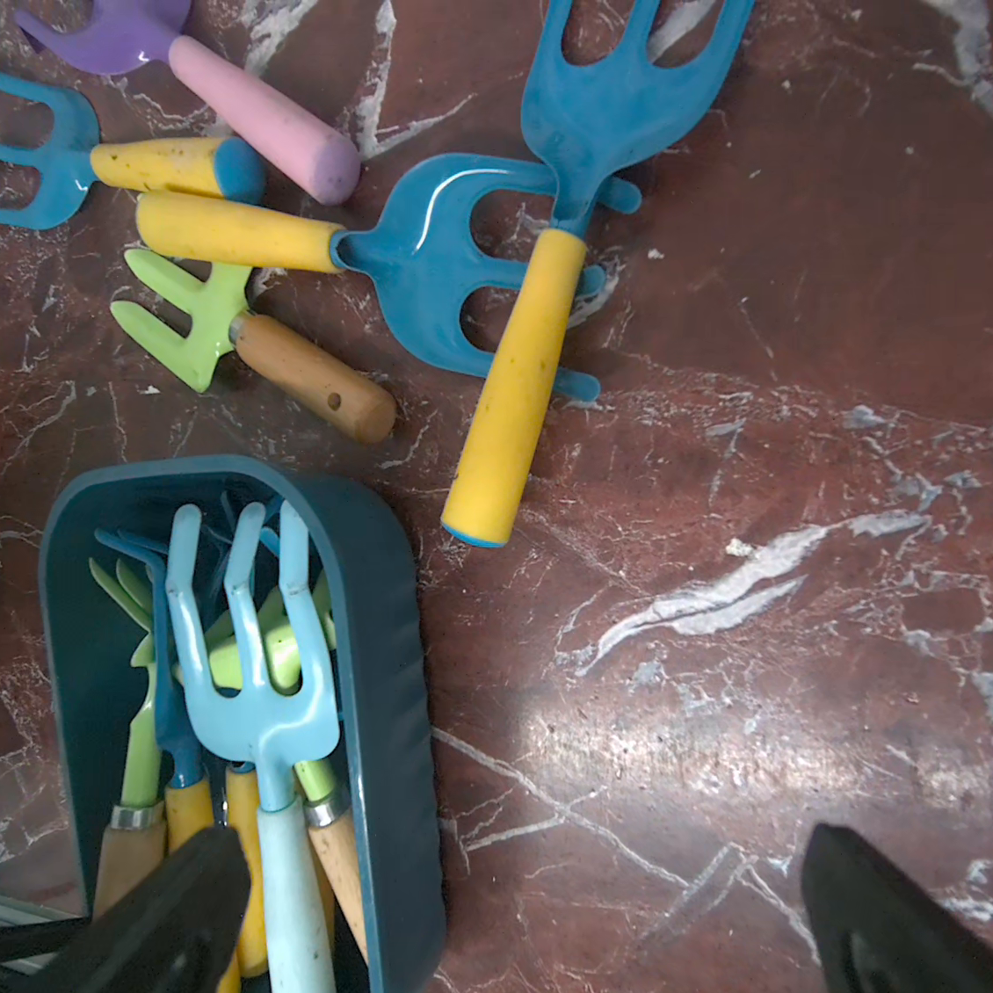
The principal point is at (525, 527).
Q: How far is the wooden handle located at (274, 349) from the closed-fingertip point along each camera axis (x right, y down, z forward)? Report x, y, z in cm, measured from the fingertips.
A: (-10.5, -11.8, 15.7)
